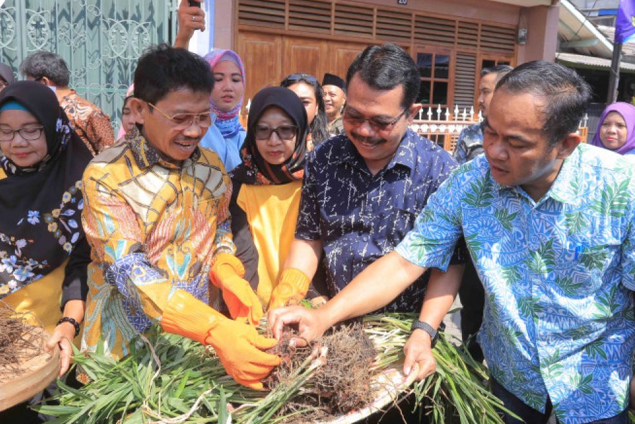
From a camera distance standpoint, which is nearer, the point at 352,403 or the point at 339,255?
the point at 352,403

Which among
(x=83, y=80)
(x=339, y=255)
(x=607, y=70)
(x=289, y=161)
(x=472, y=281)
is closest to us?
(x=339, y=255)

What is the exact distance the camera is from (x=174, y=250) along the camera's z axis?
1.97m

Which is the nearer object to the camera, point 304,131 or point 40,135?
point 40,135

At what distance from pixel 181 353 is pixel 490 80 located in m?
3.10

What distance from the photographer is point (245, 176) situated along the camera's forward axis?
2.51 metres

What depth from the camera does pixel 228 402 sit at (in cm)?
156

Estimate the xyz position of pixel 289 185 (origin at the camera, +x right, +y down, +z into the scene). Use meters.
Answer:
(-0.12, -0.12, 2.52)

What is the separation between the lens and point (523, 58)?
9835 millimetres

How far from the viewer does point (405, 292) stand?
6.68 feet

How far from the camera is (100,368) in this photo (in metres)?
1.76

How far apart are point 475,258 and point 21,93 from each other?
68.2 inches

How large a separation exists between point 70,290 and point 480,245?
59.4 inches

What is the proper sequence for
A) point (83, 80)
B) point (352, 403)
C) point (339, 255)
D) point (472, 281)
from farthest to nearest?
point (83, 80), point (472, 281), point (339, 255), point (352, 403)

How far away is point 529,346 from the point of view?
1.65 m

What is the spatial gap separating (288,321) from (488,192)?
0.72m

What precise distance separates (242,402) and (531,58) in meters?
9.41

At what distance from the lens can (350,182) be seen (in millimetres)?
2081

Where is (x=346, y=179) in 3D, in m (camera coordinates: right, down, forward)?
(0.11, -0.12, 2.09)

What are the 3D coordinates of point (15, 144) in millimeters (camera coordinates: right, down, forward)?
(-1128, -250, 2088)

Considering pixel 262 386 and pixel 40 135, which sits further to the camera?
pixel 40 135

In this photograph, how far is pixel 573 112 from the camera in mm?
1512

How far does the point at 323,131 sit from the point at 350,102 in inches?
65.2
